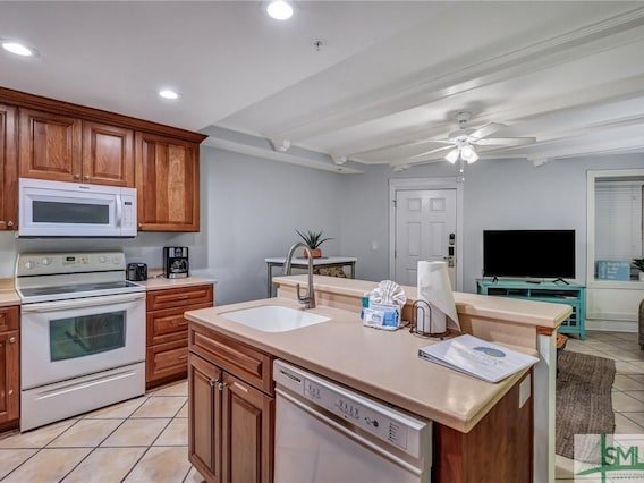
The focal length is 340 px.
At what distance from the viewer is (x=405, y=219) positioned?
16.8 feet

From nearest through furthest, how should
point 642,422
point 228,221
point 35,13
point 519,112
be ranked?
point 35,13 < point 642,422 < point 519,112 < point 228,221

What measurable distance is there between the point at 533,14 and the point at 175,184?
9.54ft

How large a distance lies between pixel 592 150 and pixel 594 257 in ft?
5.05

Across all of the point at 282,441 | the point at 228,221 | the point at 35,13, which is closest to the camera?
the point at 282,441

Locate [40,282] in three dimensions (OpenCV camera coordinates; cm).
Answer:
(-213, 31, 262)

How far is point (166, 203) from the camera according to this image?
3.13 meters

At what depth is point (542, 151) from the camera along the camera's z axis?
13.7 feet

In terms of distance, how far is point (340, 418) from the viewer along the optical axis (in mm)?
1026

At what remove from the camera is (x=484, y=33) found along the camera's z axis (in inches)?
73.9

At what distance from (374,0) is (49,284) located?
9.63ft

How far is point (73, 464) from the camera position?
1.96 metres

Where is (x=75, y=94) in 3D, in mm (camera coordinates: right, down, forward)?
(-1691, -1008, 2377)

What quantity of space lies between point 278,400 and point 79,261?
2.42 meters

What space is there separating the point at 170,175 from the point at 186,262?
83cm

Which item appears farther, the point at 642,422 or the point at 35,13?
the point at 642,422

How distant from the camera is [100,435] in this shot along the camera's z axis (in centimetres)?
223

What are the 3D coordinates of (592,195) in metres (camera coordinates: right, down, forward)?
(3.48, -0.59, 4.34)

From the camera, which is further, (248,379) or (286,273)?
(286,273)

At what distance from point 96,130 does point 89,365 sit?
69.7 inches

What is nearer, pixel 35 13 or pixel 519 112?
pixel 35 13

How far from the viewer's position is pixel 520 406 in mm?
1155

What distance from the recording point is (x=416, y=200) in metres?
5.05
